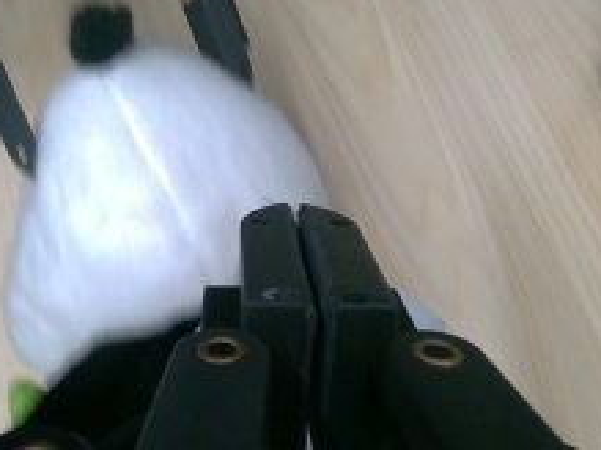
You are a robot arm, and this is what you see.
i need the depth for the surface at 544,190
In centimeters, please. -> About 29.7 centimeters.
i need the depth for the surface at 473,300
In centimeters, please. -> About 27.7 centimeters.
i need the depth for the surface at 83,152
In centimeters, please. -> About 15.2 centimeters.
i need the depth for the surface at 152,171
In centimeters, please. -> About 14.9 centimeters.
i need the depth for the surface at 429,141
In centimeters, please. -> About 30.3 centimeters.
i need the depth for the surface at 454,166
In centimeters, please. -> About 29.9 centimeters.
